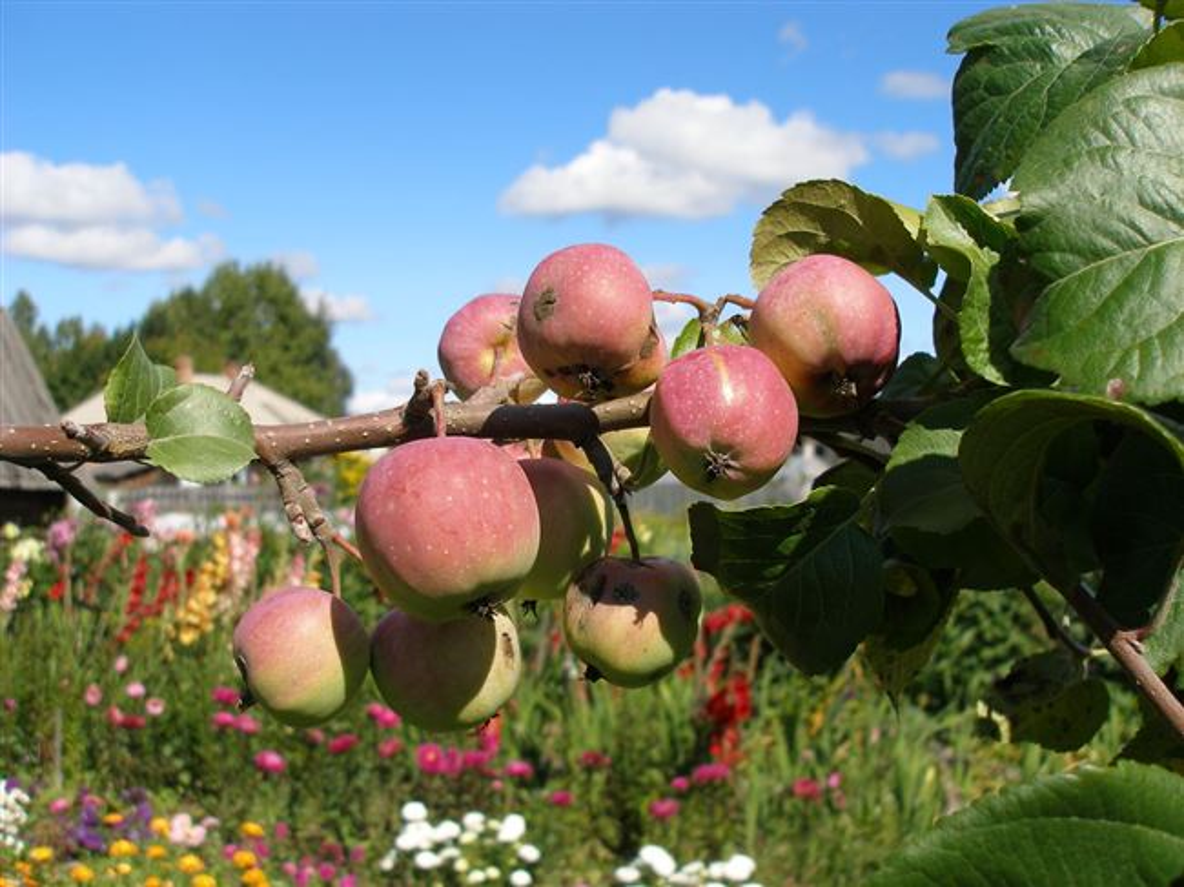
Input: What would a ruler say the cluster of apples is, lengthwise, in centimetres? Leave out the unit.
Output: 24.0
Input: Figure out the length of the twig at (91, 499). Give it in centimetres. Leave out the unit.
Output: 4.6
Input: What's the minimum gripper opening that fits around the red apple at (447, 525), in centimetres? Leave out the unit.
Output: 5.7
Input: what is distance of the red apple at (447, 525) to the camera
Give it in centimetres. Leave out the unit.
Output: 61.9
